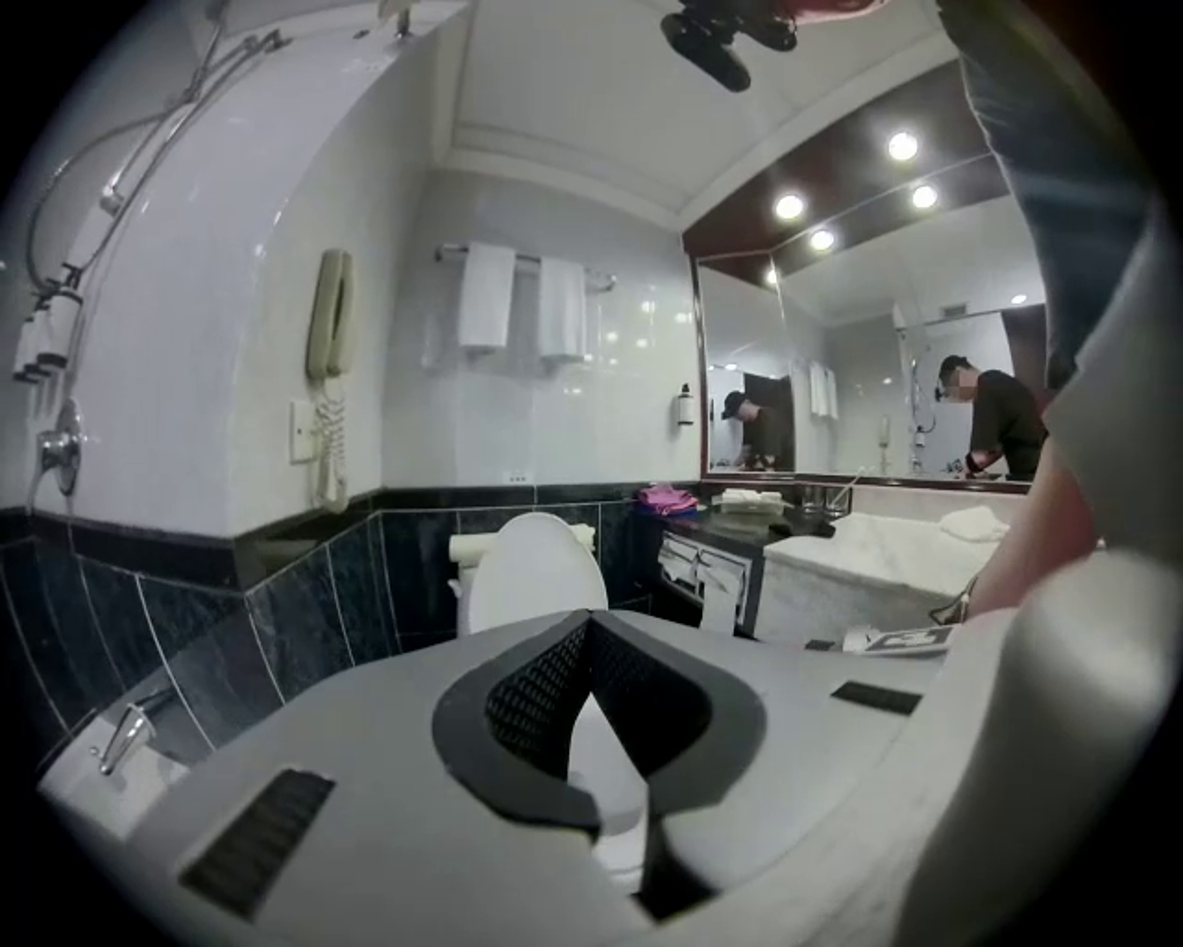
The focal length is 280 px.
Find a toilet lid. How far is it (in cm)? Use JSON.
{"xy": [536, 570], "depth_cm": 67.0}
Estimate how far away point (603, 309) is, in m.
0.940
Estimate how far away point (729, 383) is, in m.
1.115
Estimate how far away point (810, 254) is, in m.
0.873
